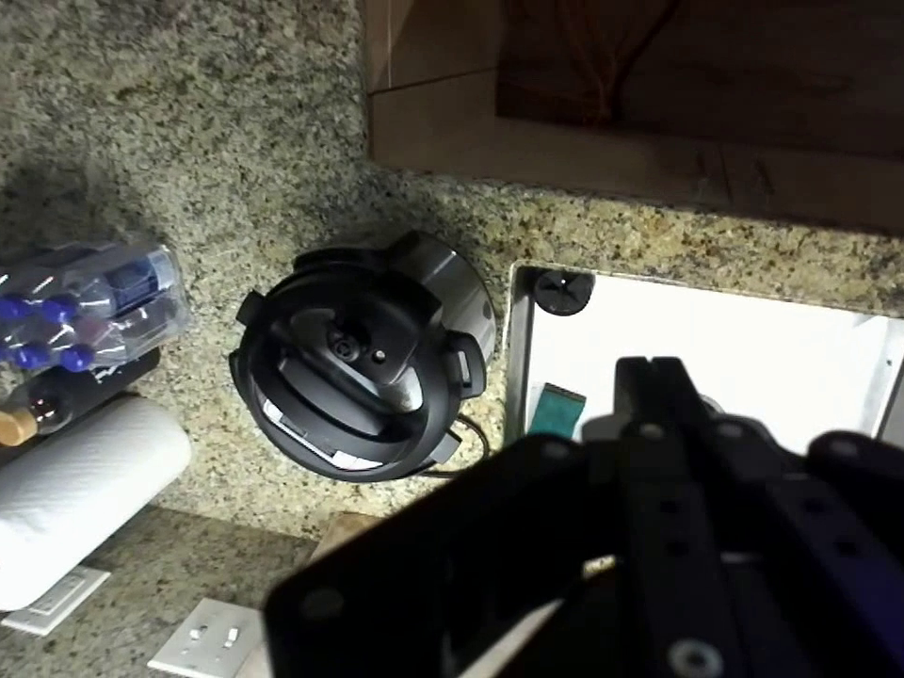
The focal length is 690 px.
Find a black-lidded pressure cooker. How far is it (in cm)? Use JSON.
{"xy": [359, 359], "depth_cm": 64.5}
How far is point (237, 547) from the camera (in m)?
1.082
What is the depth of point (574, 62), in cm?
149.1
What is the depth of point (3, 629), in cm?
93.0
